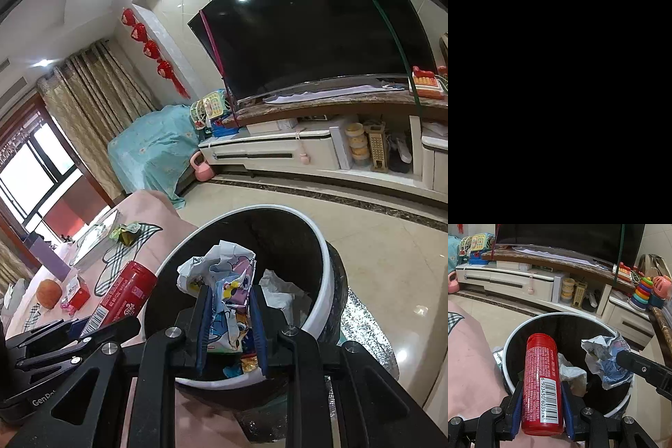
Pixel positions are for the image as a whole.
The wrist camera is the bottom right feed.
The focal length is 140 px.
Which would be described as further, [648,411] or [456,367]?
[648,411]

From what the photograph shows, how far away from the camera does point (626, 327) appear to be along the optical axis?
935mm

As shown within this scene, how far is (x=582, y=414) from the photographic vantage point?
0.072m

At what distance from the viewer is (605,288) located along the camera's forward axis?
91.8 centimetres

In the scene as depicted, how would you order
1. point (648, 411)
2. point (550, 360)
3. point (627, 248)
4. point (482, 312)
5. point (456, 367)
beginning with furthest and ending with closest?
point (482, 312)
point (627, 248)
point (648, 411)
point (456, 367)
point (550, 360)

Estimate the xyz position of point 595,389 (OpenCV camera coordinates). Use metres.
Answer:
(0.074, 0.105, 0.260)

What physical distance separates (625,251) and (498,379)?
41.02 inches

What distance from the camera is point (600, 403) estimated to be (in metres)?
0.223

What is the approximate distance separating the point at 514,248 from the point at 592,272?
77.7cm

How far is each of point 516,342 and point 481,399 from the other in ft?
0.341

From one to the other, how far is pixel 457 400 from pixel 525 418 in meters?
0.130

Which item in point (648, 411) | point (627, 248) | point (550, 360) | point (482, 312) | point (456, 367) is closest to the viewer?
point (550, 360)

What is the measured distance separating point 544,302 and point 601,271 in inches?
19.67

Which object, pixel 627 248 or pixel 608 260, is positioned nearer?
pixel 627 248

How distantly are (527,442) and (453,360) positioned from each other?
6.66 inches

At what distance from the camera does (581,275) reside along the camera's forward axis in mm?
875

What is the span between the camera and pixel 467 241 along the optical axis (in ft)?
3.216

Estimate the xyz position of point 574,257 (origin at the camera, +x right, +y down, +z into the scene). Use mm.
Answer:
(128, -606, 959)

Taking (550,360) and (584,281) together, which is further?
(584,281)

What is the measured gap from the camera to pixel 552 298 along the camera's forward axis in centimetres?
104.5

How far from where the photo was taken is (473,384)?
6.01 inches

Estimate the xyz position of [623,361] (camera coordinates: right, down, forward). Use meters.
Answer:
(0.070, 0.026, 0.138)

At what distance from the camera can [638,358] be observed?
0.127m
